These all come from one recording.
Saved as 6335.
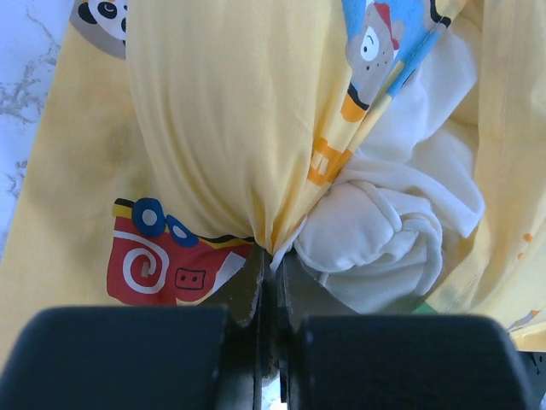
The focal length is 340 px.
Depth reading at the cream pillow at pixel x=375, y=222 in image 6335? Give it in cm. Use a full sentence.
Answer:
The distance between the camera and the cream pillow at pixel x=375, y=222 in image 6335 comes out to 11.5 cm.
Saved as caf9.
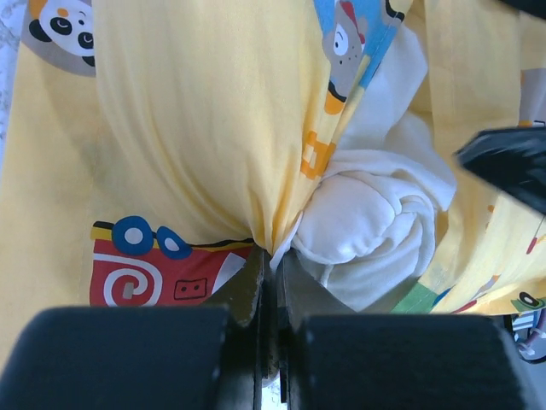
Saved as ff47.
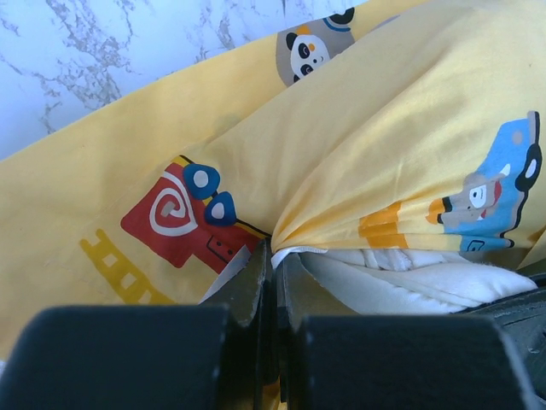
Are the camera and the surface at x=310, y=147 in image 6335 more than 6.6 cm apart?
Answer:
Yep.
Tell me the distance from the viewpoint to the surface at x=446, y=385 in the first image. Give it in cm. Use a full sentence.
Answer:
The camera is separated from the surface at x=446, y=385 in the first image by 3.0 cm.
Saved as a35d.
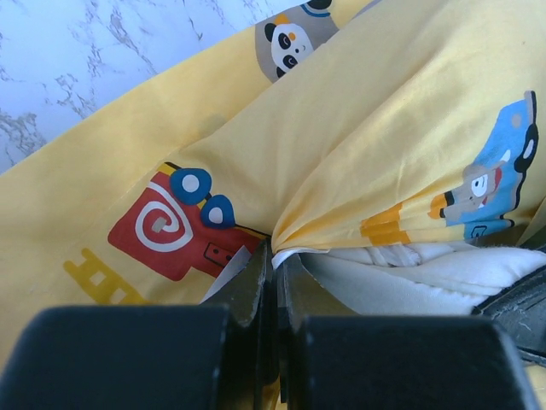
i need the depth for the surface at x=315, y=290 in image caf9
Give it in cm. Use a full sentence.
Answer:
The surface at x=315, y=290 in image caf9 sits 8.7 cm from the camera.
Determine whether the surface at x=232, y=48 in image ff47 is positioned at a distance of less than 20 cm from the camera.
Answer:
Nope.
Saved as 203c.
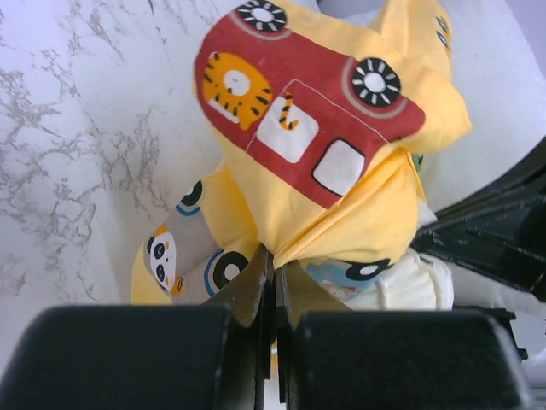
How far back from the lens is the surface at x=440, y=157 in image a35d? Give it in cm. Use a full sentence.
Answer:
The depth at the surface at x=440, y=157 in image a35d is 12.8 cm.
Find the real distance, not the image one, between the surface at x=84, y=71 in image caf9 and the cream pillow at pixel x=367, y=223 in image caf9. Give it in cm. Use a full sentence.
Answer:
distance from the surface at x=84, y=71 in image caf9 to the cream pillow at pixel x=367, y=223 in image caf9 is roughly 14.0 cm
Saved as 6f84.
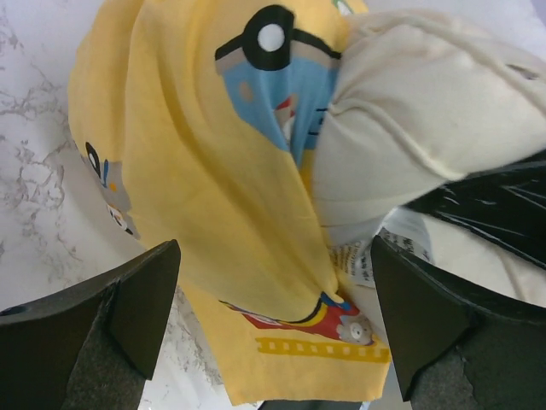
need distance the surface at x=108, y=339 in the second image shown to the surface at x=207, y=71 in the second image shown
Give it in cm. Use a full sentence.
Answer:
The real-world distance between the surface at x=108, y=339 in the second image shown and the surface at x=207, y=71 in the second image shown is approximately 8.8 cm.
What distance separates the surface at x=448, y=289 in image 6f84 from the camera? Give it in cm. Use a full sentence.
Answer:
The surface at x=448, y=289 in image 6f84 has a depth from the camera of 9.0 cm.
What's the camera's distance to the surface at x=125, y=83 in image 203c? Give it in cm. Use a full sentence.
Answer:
The camera is separated from the surface at x=125, y=83 in image 203c by 30.8 cm.
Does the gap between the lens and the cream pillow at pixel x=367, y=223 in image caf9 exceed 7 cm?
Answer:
Yep.
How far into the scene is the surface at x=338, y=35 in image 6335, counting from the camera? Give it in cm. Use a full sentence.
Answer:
Relative to the camera, the surface at x=338, y=35 in image 6335 sits at a depth of 10.1 cm.
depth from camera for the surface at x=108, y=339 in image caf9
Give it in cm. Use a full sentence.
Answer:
The camera sees the surface at x=108, y=339 in image caf9 at a depth of 3.4 cm.
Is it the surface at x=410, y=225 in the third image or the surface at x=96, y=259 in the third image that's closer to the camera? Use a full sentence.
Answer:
Comparing the surface at x=410, y=225 in the third image and the surface at x=96, y=259 in the third image, the smaller distance from the camera belongs to the surface at x=410, y=225 in the third image.
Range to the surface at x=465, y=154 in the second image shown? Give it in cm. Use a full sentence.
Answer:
The surface at x=465, y=154 in the second image shown has a depth from the camera of 9.0 cm.
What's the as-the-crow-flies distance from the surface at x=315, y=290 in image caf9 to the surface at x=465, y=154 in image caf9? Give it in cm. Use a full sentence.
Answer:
The direct distance between the surface at x=315, y=290 in image caf9 and the surface at x=465, y=154 in image caf9 works out to 5.5 cm.
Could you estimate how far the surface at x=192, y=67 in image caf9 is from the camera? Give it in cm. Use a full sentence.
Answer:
From the lens, the surface at x=192, y=67 in image caf9 is about 10.4 cm away.
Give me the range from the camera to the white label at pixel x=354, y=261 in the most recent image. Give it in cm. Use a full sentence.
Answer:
Measured from the camera, the white label at pixel x=354, y=261 in the most recent image is 15.2 cm away.
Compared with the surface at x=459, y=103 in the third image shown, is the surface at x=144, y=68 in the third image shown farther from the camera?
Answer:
Yep.
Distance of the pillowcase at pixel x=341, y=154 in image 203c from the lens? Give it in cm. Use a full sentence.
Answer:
Relative to the camera, the pillowcase at pixel x=341, y=154 in image 203c sits at a depth of 11.6 cm.
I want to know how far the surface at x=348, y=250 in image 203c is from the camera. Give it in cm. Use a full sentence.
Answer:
The surface at x=348, y=250 in image 203c sits 13.3 cm from the camera.
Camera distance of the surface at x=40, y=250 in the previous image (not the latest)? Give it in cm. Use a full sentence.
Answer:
The camera is separated from the surface at x=40, y=250 in the previous image (not the latest) by 21.4 cm.
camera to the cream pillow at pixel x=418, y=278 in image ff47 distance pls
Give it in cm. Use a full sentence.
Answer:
The distance between the lens and the cream pillow at pixel x=418, y=278 in image ff47 is 13.1 cm.
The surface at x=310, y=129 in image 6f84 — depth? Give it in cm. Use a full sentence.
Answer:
The z-distance from the camera to the surface at x=310, y=129 in image 6f84 is 12.5 cm.
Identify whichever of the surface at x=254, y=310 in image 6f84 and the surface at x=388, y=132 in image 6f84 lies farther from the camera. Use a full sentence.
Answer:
Of the surface at x=254, y=310 in image 6f84 and the surface at x=388, y=132 in image 6f84, the more distant from the viewpoint is the surface at x=254, y=310 in image 6f84.
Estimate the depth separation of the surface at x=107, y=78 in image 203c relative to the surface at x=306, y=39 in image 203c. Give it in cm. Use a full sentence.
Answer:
The depth of the surface at x=107, y=78 in image 203c minus the depth of the surface at x=306, y=39 in image 203c comes out to 17.6 cm.
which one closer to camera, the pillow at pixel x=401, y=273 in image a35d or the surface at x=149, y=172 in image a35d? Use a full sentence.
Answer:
Weighing the pillow at pixel x=401, y=273 in image a35d against the surface at x=149, y=172 in image a35d for camera distance, the nearer is the pillow at pixel x=401, y=273 in image a35d.
